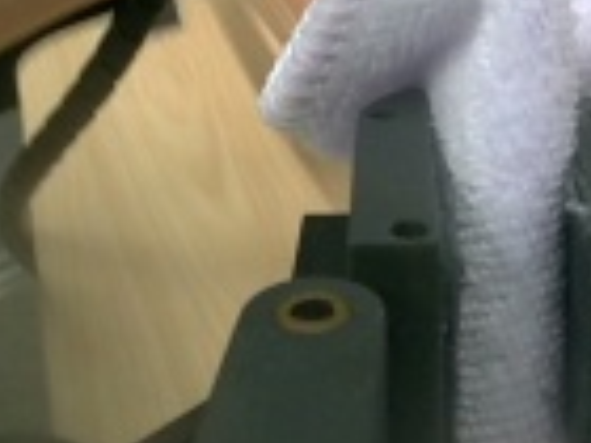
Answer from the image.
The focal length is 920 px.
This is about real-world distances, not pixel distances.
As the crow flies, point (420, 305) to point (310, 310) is 10 millimetres.
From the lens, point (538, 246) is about 87 millimetres away.
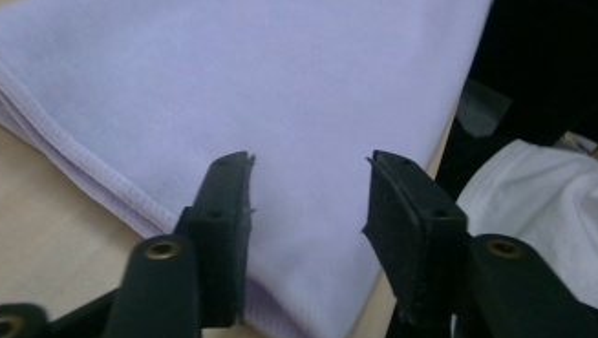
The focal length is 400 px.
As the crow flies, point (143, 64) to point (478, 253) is 167 millimetres.
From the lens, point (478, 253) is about 70 millimetres away.
